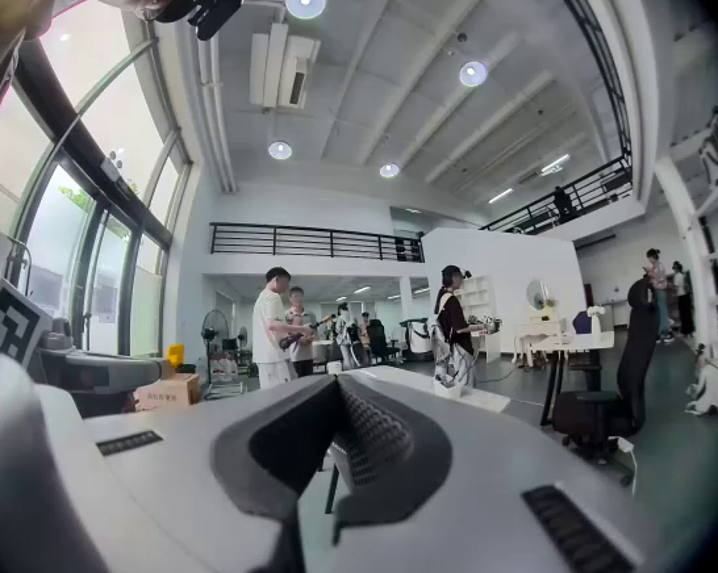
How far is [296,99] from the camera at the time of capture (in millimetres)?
2313

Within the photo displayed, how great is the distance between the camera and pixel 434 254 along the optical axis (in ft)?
18.74

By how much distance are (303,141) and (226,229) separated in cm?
320.7

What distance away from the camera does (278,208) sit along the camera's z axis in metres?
4.83

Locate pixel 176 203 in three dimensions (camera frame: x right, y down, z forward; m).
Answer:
(-3.473, -1.587, 2.722)

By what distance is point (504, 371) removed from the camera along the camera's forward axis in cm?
295.1

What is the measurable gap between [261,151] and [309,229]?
2.79m

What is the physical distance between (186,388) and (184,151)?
4.36 meters

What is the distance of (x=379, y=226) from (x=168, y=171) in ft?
18.22

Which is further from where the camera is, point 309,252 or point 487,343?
point 309,252

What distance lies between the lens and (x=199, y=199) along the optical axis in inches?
124.57

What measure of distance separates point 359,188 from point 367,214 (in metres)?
0.95

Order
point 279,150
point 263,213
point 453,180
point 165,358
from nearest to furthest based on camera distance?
point 165,358 < point 279,150 < point 263,213 < point 453,180

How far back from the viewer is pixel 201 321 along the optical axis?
3.65m

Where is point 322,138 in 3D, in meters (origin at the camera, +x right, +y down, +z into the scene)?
(-0.943, -4.099, 4.620)

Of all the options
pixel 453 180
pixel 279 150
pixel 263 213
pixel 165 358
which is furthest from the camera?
pixel 453 180

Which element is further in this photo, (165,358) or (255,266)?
(255,266)

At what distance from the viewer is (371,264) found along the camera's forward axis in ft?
17.65

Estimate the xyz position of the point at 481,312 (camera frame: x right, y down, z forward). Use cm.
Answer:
(285.2, 60.9, 425.0)

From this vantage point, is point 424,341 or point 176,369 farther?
point 424,341

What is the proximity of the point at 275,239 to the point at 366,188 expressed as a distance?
11.165 feet

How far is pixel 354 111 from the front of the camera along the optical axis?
13.123ft

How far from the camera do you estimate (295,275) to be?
453.7 centimetres
